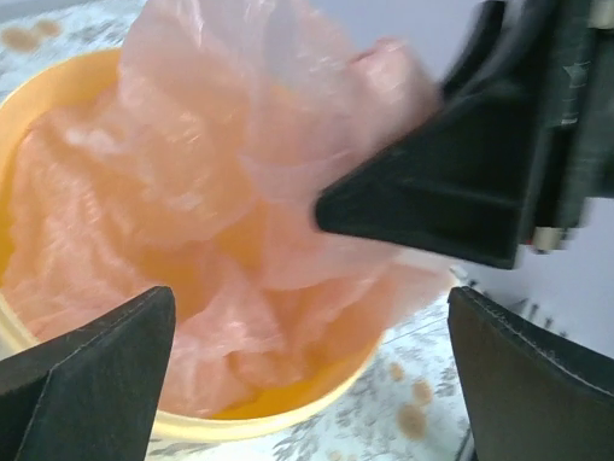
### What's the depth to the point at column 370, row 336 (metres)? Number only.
0.282

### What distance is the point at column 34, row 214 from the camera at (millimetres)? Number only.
279

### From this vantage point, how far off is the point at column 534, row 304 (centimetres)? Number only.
76.9

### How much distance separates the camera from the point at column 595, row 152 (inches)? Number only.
6.9

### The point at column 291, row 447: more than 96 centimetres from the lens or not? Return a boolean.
False

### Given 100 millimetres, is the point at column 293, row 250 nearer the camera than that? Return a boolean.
False

